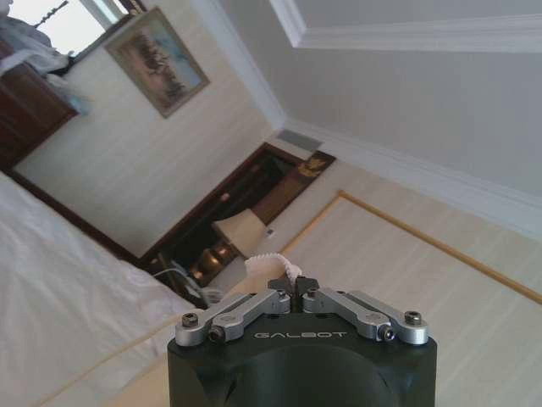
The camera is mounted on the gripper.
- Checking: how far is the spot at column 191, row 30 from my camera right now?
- 127.9 inches
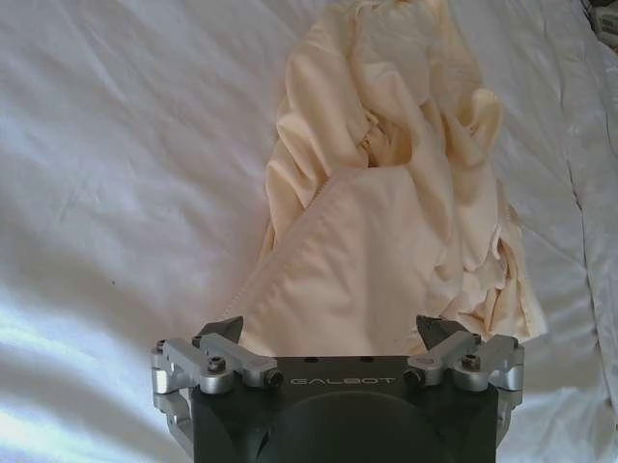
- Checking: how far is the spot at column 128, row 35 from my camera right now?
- 10.1 inches
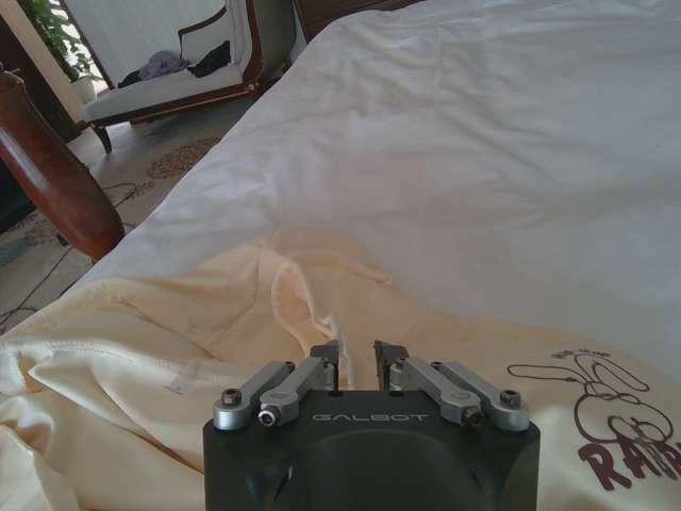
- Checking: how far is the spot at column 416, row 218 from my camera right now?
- 16.1 inches
